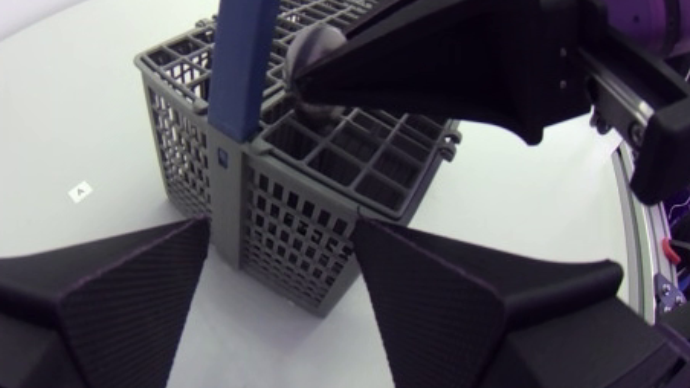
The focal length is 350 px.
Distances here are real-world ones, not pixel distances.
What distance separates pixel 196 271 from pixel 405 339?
6.1 centimetres

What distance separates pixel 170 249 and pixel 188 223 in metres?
0.013

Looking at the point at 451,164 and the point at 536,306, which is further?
the point at 451,164

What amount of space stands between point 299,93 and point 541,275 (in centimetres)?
9.5

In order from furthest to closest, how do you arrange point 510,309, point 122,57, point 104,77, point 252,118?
point 122,57, point 104,77, point 252,118, point 510,309

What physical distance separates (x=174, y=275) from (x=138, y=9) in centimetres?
49.5

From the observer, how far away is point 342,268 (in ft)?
0.483

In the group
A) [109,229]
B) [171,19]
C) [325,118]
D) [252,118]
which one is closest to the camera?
[252,118]

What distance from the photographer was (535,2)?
76 millimetres

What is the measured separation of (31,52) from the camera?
10.92 inches

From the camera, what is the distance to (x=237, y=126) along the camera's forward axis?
4.52 inches

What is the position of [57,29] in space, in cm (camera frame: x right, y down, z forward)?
(-39.6, -22.2, 31.8)

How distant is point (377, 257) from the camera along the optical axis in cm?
9.5

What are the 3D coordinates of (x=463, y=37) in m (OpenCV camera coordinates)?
(0.037, -0.045, 0.092)

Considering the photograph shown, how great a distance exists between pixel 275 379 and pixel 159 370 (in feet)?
0.420

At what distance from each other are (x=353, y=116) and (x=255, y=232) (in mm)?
73

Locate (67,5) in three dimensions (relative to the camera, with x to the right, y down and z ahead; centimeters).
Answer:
(-44.7, -30.3, 36.9)

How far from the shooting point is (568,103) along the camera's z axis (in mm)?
96

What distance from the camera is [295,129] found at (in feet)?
0.435

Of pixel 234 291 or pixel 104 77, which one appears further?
pixel 104 77

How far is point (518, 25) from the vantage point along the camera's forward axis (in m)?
0.081

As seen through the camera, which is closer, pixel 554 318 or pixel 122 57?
pixel 554 318

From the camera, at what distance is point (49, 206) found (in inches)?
7.47
